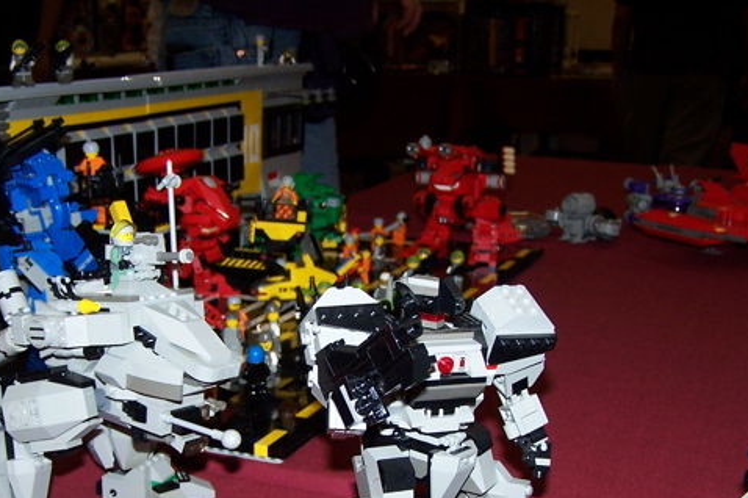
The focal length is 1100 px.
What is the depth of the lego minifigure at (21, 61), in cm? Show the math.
Edges: (20, 39), (20, 86)
Physical size ~ 4.2 cm
Size in the image = 86 - 39 = 47 px
Depth = focal length * physical size / size in the image = 1100 * 4.2 / 47 = 98.3 cm
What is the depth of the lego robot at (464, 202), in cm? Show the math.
Edges: (471, 146), (471, 267)
Physical size ~ 15.4 cm
Size in the image = 267 - 146 = 121 px
Depth = focal length * physical size / size in the image = 1100 * 15.4 / 121 = 140.0 cm
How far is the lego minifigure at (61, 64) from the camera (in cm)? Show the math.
Edges: (62, 39), (64, 83)
Physical size ~ 4.1 cm
Size in the image = sqrt((64 - 62)**2 + (83 - 39)**2) = 44 px
Depth = focal length * physical size / size in the image = 1100 * 4.1 / 44 = 102.5 cm
